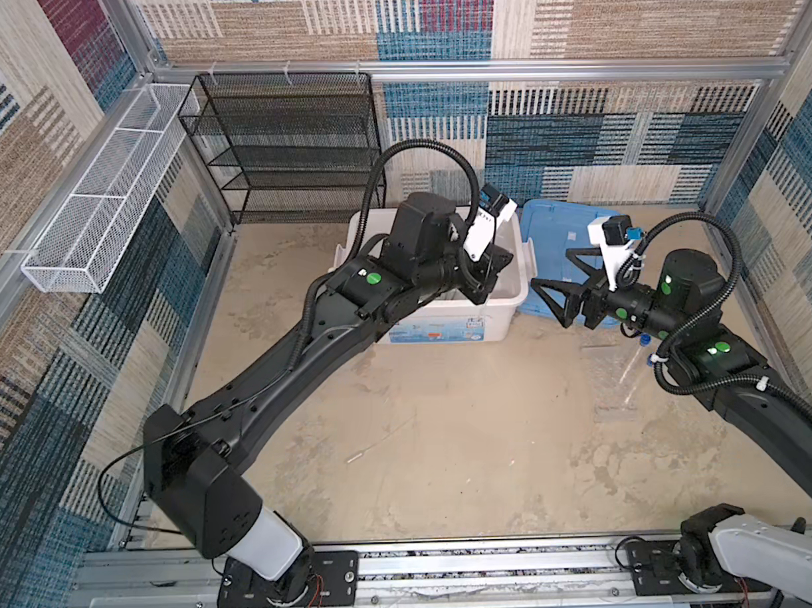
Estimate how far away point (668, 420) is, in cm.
90.3
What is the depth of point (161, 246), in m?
0.989
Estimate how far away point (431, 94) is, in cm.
104.0
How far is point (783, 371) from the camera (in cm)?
101.3
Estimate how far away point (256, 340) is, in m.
1.015
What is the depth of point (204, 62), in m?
0.955
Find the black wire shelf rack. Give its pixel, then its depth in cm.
(273, 144), 111.7 cm
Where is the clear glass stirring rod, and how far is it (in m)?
(359, 455), 0.861 m
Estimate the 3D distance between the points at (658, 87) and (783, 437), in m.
0.770
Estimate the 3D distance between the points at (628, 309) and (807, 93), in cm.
64.8
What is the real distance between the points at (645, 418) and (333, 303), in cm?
65.0
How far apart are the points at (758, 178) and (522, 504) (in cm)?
84.7
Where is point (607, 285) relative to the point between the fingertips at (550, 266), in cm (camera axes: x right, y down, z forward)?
5.6, 2.3, -8.6
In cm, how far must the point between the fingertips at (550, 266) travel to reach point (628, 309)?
13.4
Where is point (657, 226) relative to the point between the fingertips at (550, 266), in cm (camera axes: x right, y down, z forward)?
10.7, -5.0, -12.1
